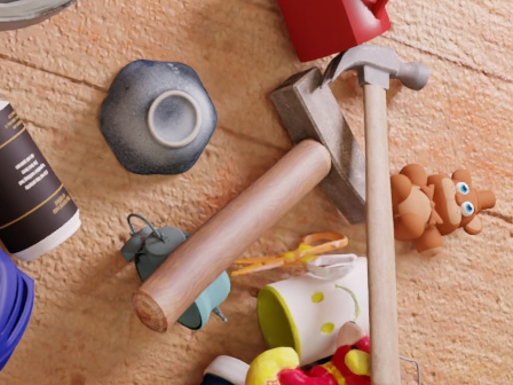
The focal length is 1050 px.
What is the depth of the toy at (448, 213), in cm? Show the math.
Edges: (392, 203), (495, 203)
True size parallel to the image plane ≈ 10.1 cm
Size in pixels = 495 - 392 = 103 px
Distance = focal length * true size / size in pixels = 1050 * 10.1 / 103 = 103.0 cm
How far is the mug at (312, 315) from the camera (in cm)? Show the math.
Edges: (257, 309), (368, 309)
True size parallel to the image plane ≈ 10.6 cm
Size in pixels = 368 - 257 = 111 px
Distance = focal length * true size / size in pixels = 1050 * 10.6 / 111 = 100.3 cm
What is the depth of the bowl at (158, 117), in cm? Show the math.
Edges: (98, 117), (217, 117)
True size parallel to the image plane ≈ 10.7 cm
Size in pixels = 217 - 98 = 119 px
Distance = focal length * true size / size in pixels = 1050 * 10.7 / 119 = 94.4 cm
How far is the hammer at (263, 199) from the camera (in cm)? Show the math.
Edges: (136, 293), (364, 165)
True size parallel to the image plane ≈ 23.0 cm
Size in pixels = sqrt((364 - 136)^2 + (293 - 165)^2) = 261 px
Distance = focal length * true size / size in pixels = 1050 * 23.0 / 261 = 92.5 cm
